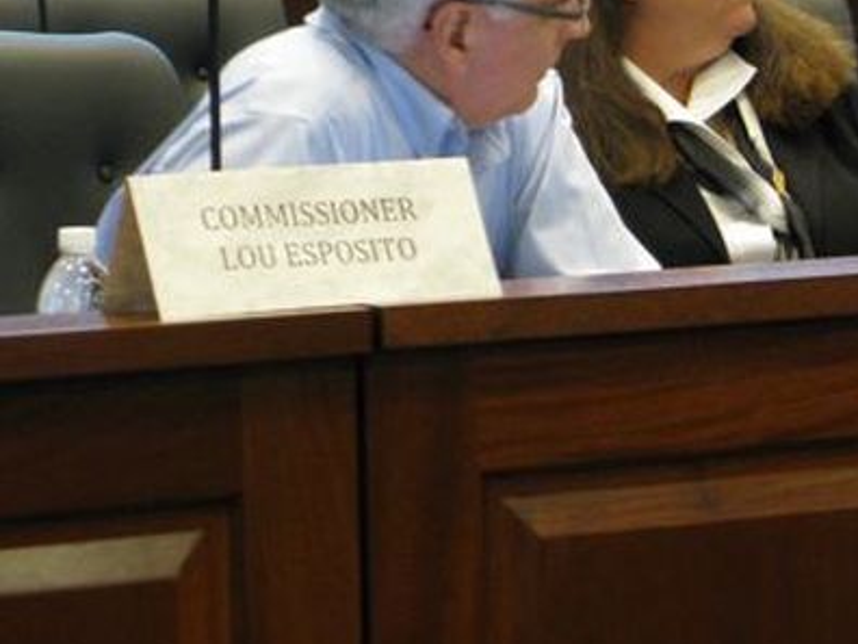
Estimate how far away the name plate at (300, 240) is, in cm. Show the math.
Endpoints: (103, 255), (485, 228)
Actual size ≈ 23.7 cm
Size in pixels = √((485 - 103)² + (255 - 228)²) = 383 px
Focal length ≈ 5390 px
Depth = focal length × actual size / size in pixels = 5390 × 23.7 / 383 = 333.5 cm
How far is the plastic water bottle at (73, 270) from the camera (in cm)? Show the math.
Endpoints: (69, 225), (69, 314)
Actual size ≈ 7.3 cm
Size in pixels = 314 - 225 = 89 px
Depth = focal length × actual size / size in pixels = 5390 × 7.3 / 89 = 442.1 cm
